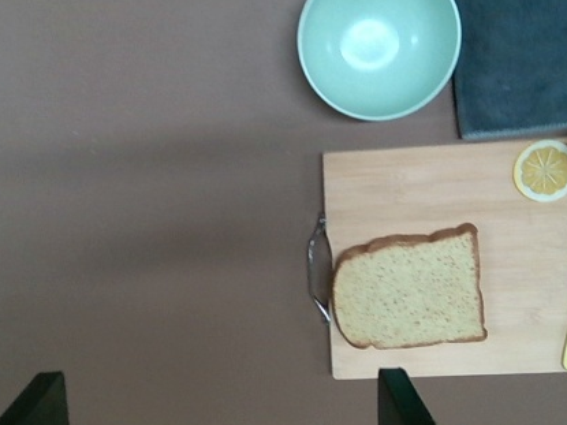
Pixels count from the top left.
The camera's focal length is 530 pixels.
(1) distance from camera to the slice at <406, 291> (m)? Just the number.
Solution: 0.512
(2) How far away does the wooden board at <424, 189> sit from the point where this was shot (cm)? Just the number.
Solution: 50.1
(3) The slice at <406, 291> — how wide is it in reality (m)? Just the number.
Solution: 0.140
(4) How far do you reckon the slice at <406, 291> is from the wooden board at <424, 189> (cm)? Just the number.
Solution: 10.1
